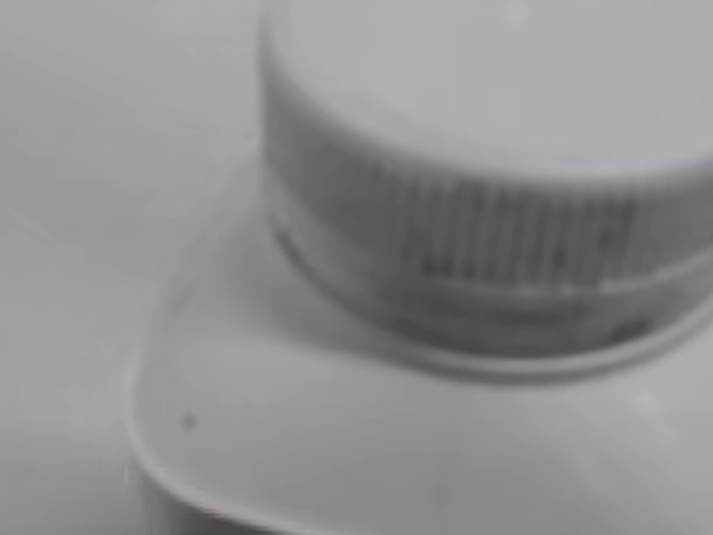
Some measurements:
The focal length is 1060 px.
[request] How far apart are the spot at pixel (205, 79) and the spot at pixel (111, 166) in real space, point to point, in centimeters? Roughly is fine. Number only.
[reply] 4
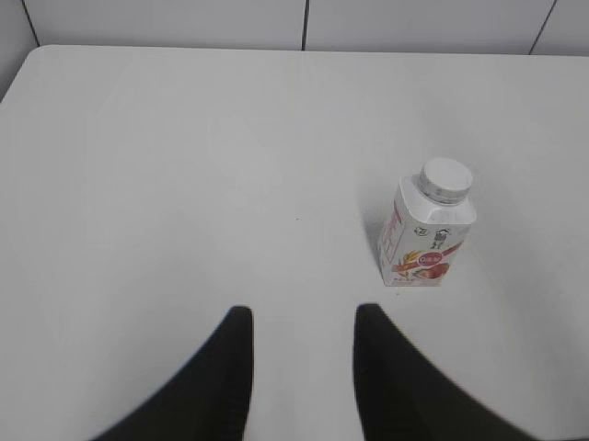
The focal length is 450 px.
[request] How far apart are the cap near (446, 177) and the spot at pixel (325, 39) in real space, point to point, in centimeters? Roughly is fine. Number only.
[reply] 45
